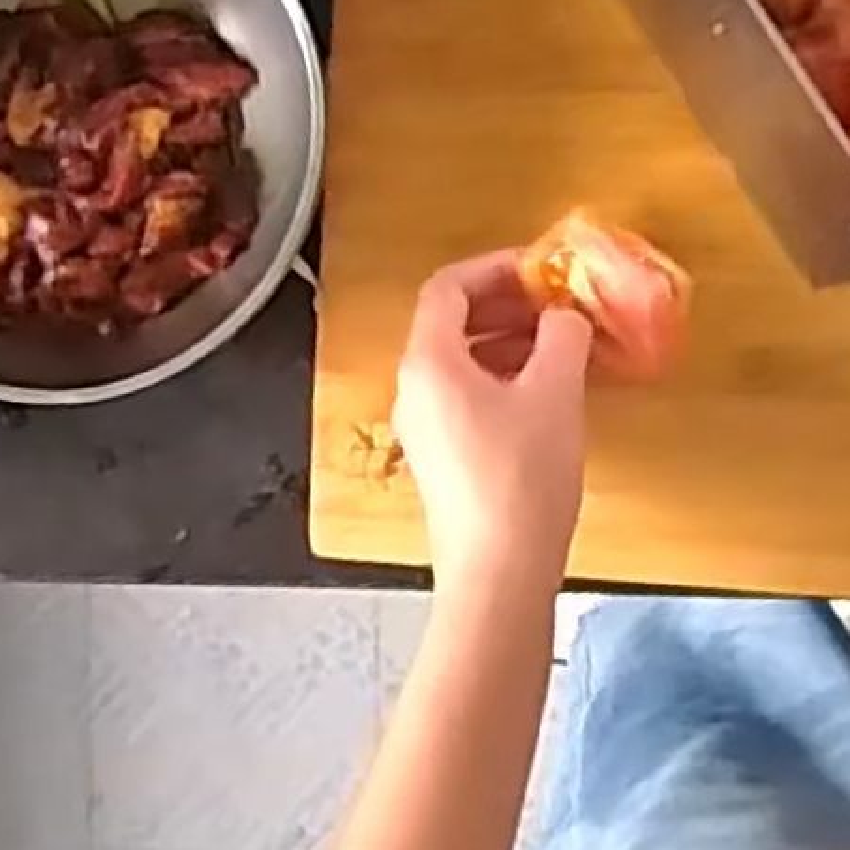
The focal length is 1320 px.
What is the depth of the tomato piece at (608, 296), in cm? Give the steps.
Endpoints: (549, 227), (672, 349)
Real span ≈ 6.3 cm
Span in the image = √((672 − 549)² + (349 − 227)²) = 173 px
Distance from the camera = focal length × real span / span in the image = 1320 × 6.3 / 173 = 48.1 cm
